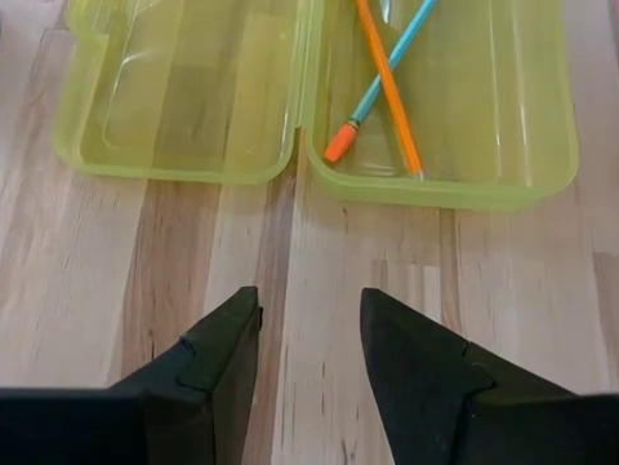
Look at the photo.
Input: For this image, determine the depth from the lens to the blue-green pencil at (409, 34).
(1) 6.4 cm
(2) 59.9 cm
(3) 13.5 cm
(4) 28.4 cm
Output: 4
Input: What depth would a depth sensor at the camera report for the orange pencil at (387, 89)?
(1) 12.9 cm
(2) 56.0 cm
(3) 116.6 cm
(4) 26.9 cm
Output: 4
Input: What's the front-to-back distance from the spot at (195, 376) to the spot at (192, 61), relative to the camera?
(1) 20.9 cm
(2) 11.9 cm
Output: 1
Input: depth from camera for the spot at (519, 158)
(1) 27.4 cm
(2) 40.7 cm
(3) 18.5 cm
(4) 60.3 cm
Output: 1
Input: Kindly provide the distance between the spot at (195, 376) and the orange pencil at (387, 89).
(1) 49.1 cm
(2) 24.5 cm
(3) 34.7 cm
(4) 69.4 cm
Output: 2
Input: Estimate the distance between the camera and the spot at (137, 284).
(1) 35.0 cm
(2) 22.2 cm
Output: 2
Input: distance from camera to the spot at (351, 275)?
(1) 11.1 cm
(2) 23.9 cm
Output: 2
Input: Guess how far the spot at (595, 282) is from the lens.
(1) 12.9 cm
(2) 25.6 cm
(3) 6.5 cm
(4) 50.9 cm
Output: 2
